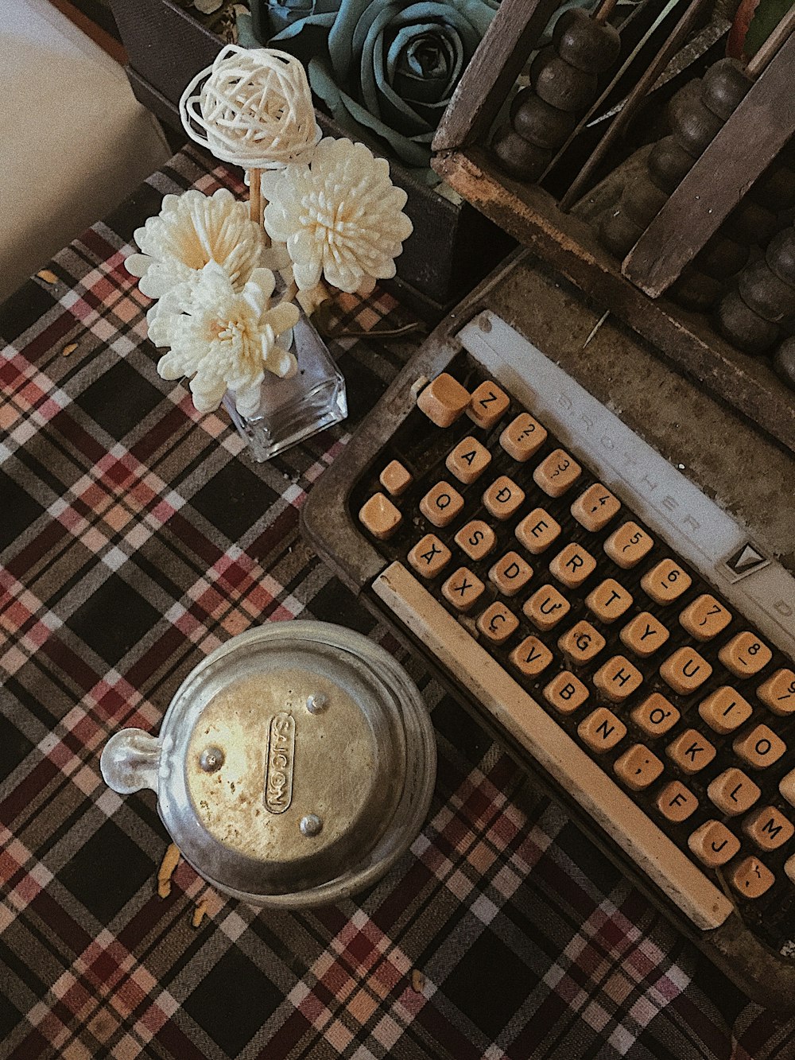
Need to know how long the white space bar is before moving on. The longest visible dimension of the white space bar is 0.172 m.
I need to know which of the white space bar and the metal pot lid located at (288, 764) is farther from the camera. Between the white space bar and the metal pot lid located at (288, 764), the greater distance from the camera belongs to the white space bar.
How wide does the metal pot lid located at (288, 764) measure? Side to side, the width of the metal pot lid located at (288, 764) is about 0.101 m.
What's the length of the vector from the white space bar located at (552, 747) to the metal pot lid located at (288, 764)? A straight line from the white space bar located at (552, 747) to the metal pot lid located at (288, 764) would be 0.106 m long.
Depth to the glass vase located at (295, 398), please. The picture puts the glass vase located at (295, 398) at a depth of 0.506 m.
